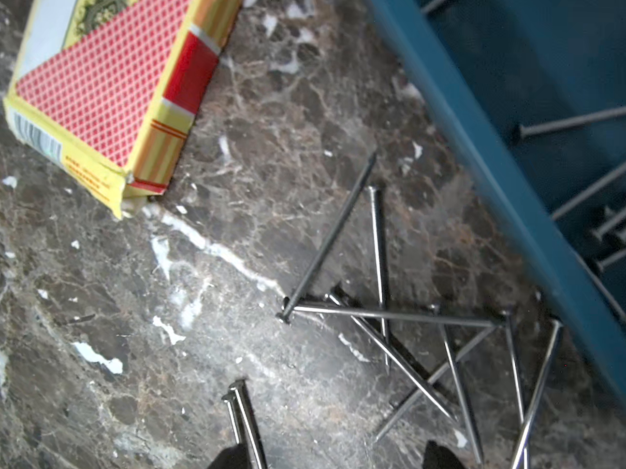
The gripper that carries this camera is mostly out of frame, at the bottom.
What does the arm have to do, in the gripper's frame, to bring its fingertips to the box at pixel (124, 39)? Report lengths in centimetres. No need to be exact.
left: 8, up: 11, forward: 8

